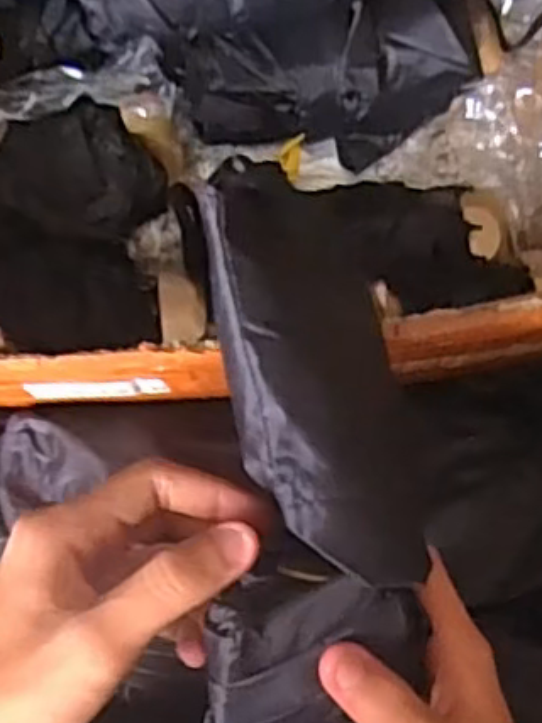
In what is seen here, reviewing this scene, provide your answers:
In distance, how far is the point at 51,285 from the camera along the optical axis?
20.90 inches

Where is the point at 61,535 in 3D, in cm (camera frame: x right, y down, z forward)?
(-6.5, 5.5, 29.9)

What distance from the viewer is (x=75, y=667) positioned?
269 millimetres

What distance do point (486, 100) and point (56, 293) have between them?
10.46 inches

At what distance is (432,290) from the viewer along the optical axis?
48.9 centimetres

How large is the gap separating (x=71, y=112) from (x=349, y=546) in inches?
12.53

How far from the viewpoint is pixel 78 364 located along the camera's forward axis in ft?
1.275

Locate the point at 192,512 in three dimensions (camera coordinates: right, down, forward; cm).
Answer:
(-2.7, 5.2, 32.3)

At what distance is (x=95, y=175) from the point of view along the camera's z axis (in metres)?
0.526

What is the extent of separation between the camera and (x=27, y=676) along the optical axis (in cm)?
26.9

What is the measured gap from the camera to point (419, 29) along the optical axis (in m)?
0.537

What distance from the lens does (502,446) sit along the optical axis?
0.451m

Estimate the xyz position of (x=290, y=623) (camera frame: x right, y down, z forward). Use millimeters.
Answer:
(6, 79, 277)

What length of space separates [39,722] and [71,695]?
0.012m

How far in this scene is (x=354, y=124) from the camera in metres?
0.551
